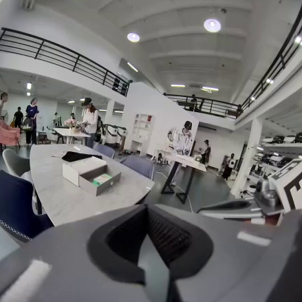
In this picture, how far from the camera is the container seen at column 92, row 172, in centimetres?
51.6 centimetres

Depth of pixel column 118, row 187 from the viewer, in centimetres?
55.2 centimetres

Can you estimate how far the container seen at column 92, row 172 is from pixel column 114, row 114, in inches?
209.9 inches

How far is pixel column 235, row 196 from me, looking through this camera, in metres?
2.387 metres

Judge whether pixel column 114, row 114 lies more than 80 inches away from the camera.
Yes

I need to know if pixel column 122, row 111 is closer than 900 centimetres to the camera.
Yes

